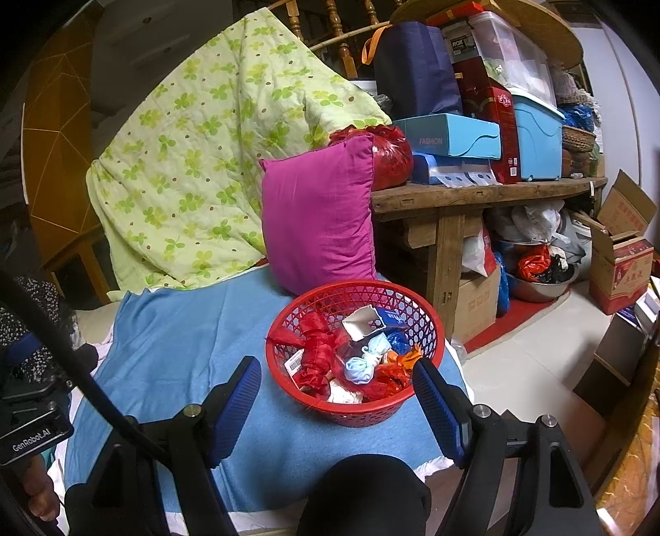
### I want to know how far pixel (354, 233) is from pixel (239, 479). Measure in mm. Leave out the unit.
460

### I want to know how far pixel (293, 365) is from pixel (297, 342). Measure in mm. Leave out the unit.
33

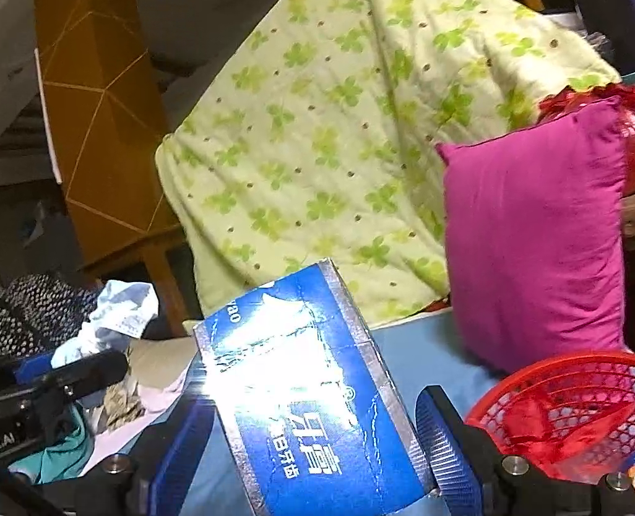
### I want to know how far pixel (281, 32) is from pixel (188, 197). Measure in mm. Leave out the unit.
693

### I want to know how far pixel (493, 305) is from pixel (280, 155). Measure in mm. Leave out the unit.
949

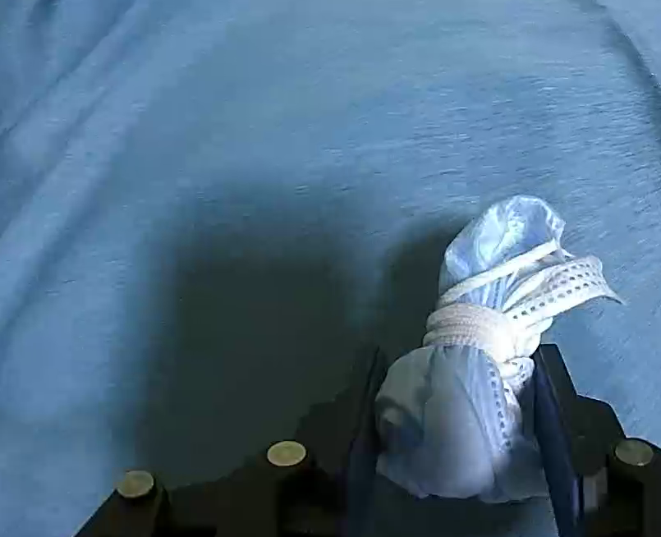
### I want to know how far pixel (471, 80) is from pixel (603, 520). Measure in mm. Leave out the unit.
188

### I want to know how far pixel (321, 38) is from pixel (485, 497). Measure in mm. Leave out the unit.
235

